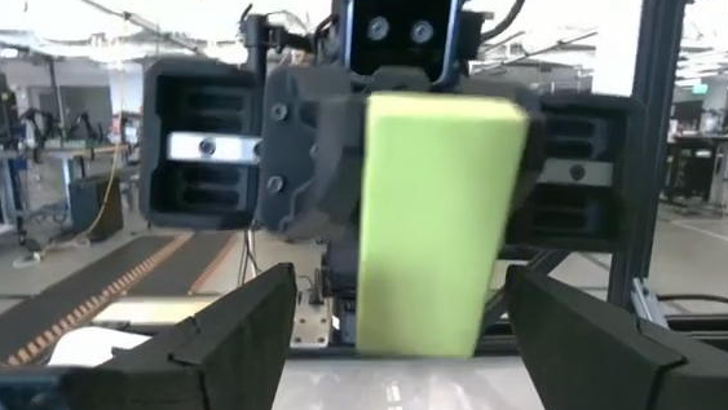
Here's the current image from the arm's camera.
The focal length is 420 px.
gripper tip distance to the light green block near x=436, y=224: 0.029 metres
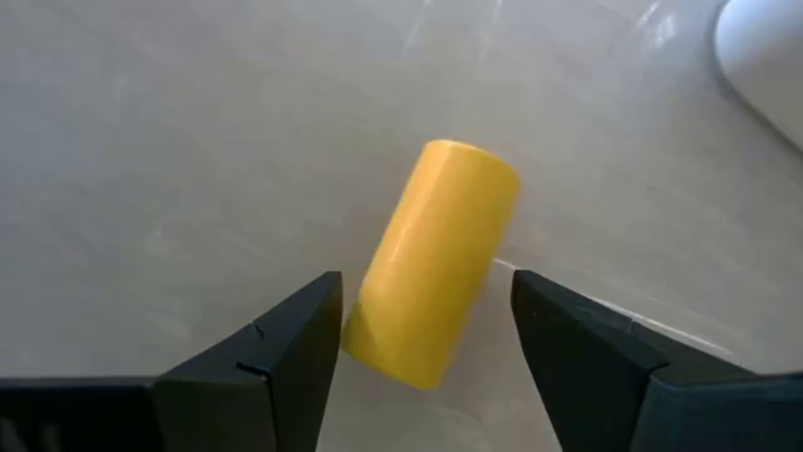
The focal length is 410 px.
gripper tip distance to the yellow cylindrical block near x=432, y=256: 0.016 metres
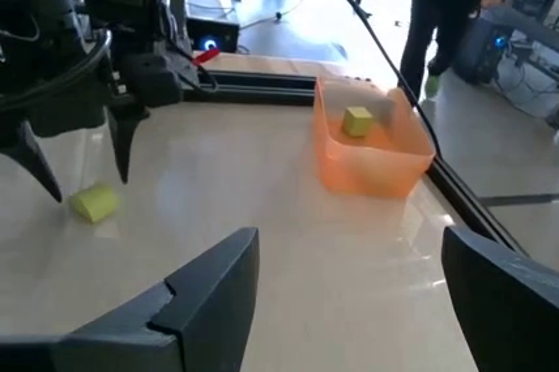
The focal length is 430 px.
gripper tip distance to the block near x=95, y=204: 0.338 metres
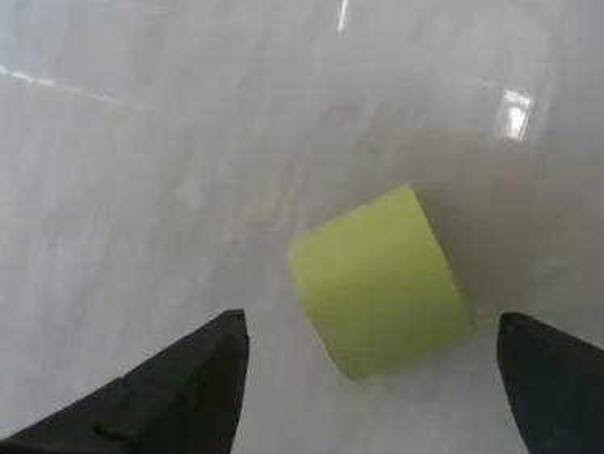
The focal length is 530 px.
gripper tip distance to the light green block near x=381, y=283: 0.011 metres
